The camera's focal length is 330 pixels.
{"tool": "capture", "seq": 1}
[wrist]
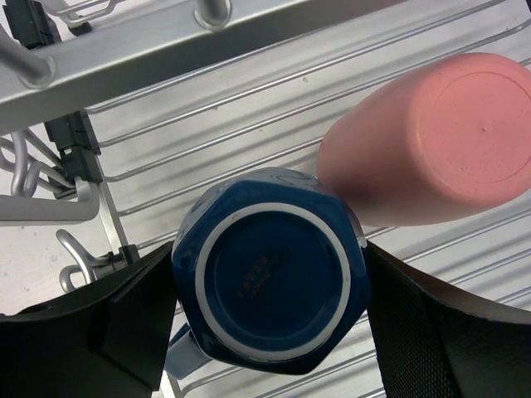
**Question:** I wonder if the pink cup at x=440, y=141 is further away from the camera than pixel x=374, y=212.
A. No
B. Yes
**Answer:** A

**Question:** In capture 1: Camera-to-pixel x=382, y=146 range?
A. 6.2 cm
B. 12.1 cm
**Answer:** B

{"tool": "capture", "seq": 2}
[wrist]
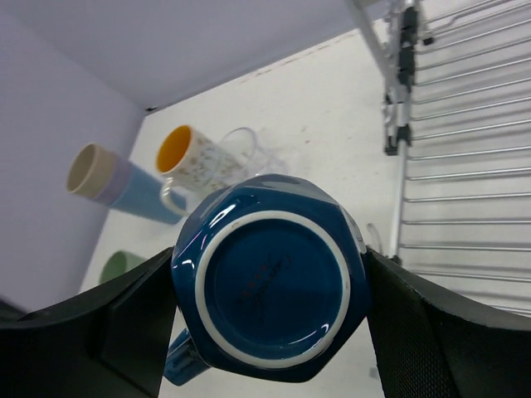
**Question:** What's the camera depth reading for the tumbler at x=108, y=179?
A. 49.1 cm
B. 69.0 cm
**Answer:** A

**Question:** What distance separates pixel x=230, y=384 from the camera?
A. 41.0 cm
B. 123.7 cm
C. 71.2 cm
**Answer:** A

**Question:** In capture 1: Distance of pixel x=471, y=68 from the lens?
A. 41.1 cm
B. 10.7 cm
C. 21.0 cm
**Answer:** B

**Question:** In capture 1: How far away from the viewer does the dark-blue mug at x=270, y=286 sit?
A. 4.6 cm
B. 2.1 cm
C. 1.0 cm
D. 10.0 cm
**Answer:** D

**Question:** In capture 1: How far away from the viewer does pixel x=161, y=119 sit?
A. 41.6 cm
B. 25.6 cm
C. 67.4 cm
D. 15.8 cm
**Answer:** B

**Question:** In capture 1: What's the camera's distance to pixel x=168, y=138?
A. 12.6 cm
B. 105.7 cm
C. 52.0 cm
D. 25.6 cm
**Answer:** D

